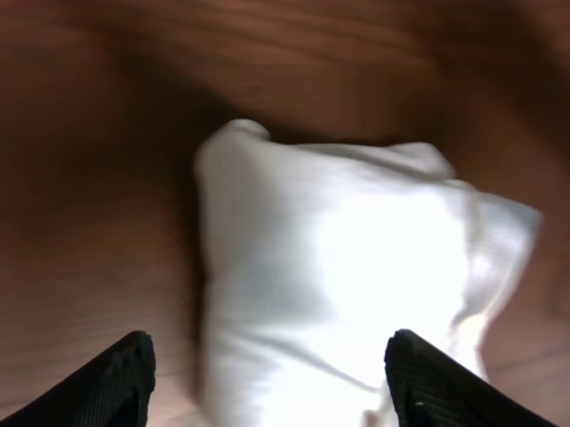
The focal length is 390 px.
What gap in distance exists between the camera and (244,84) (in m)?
0.24

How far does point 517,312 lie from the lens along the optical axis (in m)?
0.31

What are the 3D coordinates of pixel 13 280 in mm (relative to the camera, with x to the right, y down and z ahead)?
(-130, 32, 179)

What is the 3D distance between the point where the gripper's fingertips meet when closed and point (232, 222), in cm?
8.4

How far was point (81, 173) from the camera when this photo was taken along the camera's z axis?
0.20 m

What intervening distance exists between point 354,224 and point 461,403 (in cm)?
11.6

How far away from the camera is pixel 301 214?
0.549ft

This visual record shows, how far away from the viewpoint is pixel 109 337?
19.3 cm

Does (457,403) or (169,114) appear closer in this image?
(457,403)

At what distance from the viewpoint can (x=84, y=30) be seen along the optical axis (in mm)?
205

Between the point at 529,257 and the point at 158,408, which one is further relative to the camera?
the point at 529,257

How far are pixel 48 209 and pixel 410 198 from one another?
0.590ft

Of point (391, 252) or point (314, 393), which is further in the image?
point (391, 252)

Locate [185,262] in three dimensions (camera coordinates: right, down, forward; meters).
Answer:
(-0.055, 0.027, 0.212)

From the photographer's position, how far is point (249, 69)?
9.52 inches

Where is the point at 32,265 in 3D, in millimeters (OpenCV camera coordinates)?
(-123, 25, 183)

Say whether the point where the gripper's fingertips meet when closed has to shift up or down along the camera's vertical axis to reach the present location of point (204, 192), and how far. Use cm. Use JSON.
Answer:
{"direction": "up", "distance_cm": 4.4}

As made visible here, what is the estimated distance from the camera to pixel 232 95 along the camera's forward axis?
235 millimetres

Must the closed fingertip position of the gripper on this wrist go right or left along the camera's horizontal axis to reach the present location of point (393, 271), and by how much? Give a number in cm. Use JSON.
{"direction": "right", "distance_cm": 5.5}

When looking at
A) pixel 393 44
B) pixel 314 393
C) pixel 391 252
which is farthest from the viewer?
pixel 393 44

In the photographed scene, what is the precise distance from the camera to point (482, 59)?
33.1 centimetres

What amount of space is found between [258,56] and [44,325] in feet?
0.64

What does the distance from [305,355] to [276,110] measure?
0.497ft

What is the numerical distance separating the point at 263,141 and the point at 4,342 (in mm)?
153

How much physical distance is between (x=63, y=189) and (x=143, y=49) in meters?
0.09

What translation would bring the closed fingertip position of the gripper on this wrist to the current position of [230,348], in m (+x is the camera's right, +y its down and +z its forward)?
(-0.018, 0.021, 0.062)

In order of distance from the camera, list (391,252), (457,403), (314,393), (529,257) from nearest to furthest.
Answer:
(457,403) → (314,393) → (391,252) → (529,257)
